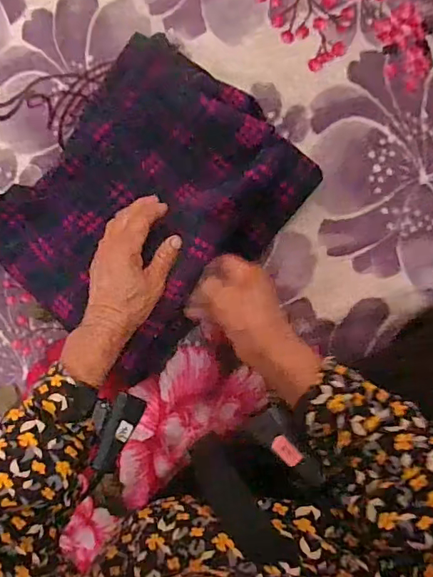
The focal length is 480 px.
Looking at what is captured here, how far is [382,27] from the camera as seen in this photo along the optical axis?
512 mm

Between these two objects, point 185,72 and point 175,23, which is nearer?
point 185,72

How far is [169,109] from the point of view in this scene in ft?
1.571

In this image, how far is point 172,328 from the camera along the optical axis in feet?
1.657

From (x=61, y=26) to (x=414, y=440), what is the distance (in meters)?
0.531

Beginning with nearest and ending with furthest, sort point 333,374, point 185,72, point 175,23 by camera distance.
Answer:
point 333,374
point 185,72
point 175,23

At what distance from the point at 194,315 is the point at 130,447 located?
15.5cm

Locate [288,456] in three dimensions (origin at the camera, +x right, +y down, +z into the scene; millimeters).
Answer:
(53, 127, 352)

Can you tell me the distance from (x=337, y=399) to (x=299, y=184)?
0.232 m

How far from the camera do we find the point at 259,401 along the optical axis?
48.3cm

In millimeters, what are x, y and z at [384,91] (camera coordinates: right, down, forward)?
(159, -184, 500)

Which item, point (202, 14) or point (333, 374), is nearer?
point (333, 374)

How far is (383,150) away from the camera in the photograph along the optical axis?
49.3cm

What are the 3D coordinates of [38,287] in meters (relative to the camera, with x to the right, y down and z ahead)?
(-0.184, 0.003, 0.488)

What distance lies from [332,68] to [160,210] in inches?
8.69

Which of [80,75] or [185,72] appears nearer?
[185,72]

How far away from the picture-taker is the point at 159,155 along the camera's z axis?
1.600 feet

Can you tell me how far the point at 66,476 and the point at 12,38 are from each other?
471 mm

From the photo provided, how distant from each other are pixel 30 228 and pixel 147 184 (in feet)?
0.412

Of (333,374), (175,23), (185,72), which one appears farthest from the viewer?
(175,23)

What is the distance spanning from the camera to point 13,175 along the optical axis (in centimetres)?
53.0

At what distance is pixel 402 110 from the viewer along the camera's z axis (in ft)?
1.635

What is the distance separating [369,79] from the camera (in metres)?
0.502
